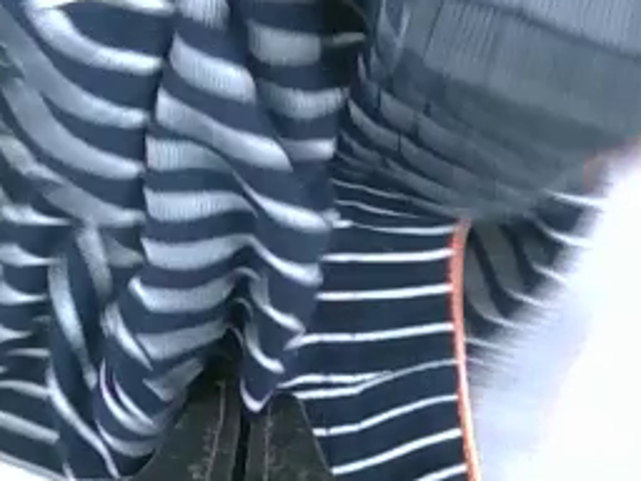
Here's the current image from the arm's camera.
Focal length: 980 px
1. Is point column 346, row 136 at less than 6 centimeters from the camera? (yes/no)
No
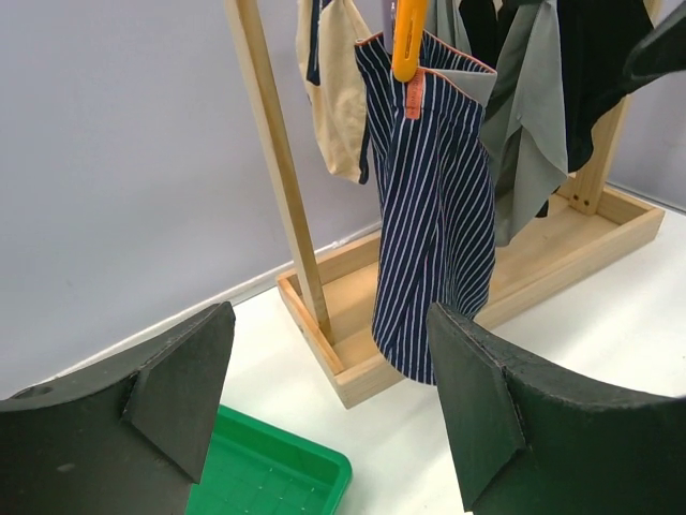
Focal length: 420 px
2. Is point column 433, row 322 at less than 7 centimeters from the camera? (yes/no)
No
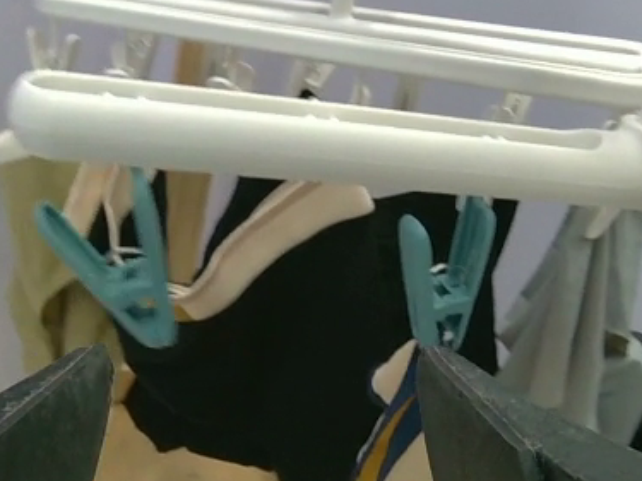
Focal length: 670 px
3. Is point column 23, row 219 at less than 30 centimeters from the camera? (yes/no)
No
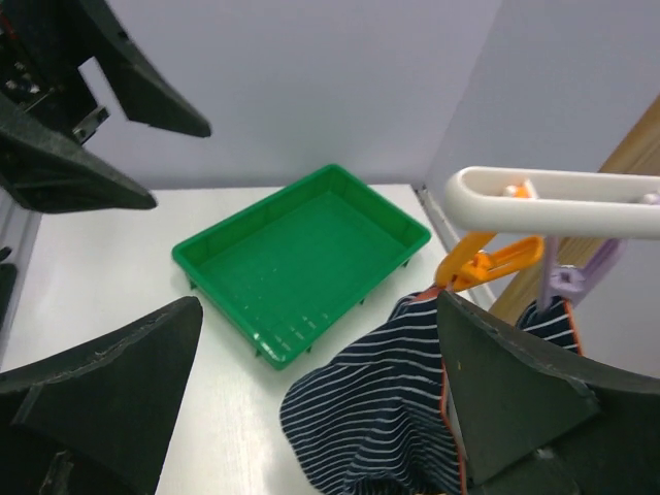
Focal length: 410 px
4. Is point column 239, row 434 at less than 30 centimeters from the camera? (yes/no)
No
